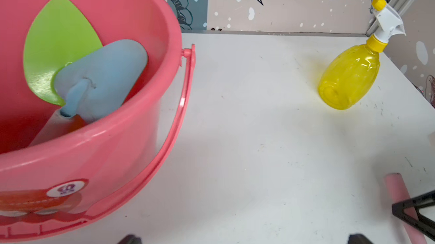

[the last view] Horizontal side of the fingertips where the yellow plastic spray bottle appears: right
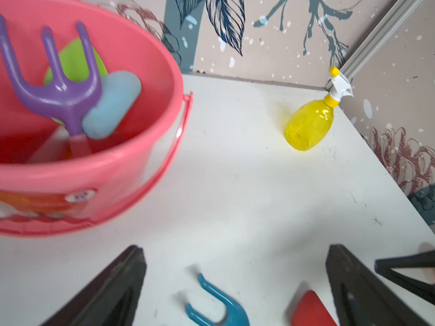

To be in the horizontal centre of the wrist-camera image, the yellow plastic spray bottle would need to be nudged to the left.
